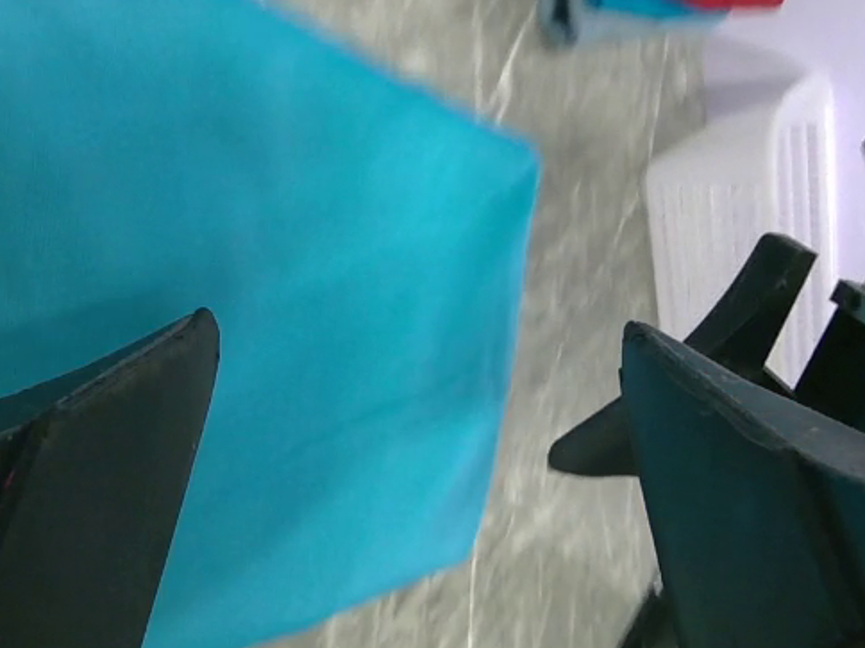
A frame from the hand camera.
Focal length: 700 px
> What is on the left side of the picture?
It is a large, smooth, bright blue piece that looks like cloth.
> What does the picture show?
A gripper's dark fingers reach over a large bright blue piece that looks like cloth on a mottled gray surface, with a white ribbed container at the right.
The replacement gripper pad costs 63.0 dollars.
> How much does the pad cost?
63.0 dollars
> How far must the end effector move forward until its tips are level with the point at column 143, row 229 in cm?
4.9 centimeters
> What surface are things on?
They are on a grayish surface with a mottled, streaky look.
